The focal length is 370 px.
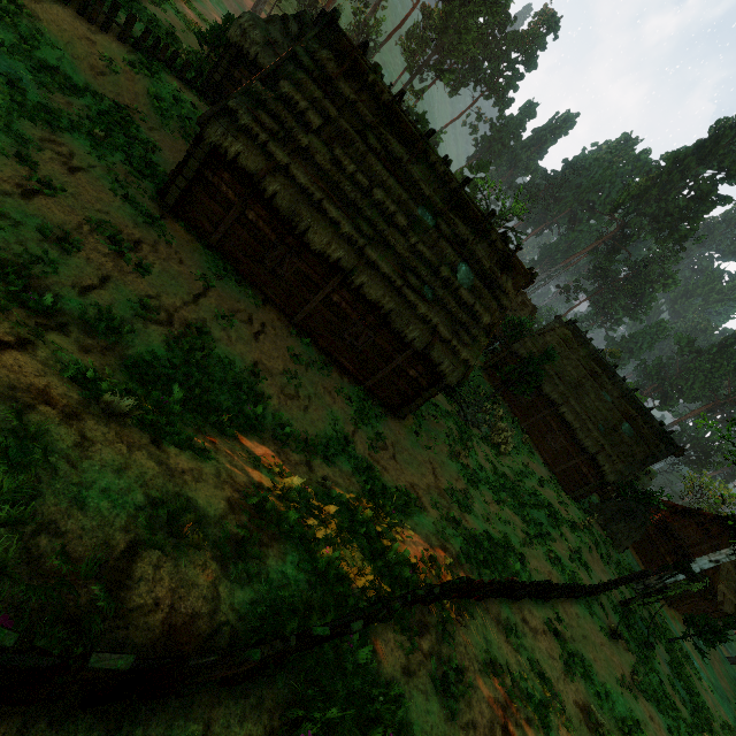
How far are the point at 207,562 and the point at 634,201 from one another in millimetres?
87948

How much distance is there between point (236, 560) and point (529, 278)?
16.2 metres

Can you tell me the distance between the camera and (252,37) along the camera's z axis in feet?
59.1

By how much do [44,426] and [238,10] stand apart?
177 ft

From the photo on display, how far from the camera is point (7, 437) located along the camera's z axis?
3453mm

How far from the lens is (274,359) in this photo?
12102 millimetres

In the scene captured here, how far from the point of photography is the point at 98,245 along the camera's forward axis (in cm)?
942

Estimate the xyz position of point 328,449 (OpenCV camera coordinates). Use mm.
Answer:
(-1228, 2509, 11391)

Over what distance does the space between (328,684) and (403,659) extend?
6.27ft

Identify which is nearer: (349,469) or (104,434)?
(104,434)

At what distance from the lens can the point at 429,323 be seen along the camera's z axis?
14180mm

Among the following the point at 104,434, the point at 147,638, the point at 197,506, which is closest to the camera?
the point at 147,638

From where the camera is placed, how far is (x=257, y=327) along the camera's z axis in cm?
1245

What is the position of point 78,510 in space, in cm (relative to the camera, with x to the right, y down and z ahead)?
(-282, 138, 359)

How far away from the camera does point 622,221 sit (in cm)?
7112

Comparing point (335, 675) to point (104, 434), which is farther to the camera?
point (335, 675)

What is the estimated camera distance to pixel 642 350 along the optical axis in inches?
3007

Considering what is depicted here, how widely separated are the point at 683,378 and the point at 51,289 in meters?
92.2

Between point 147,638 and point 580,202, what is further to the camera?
point 580,202

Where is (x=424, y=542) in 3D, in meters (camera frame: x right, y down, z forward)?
(1.53, 4.69, 9.90)

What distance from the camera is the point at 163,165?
559 inches

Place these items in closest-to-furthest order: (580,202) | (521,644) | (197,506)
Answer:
(197,506)
(521,644)
(580,202)

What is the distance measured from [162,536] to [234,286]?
10.1m
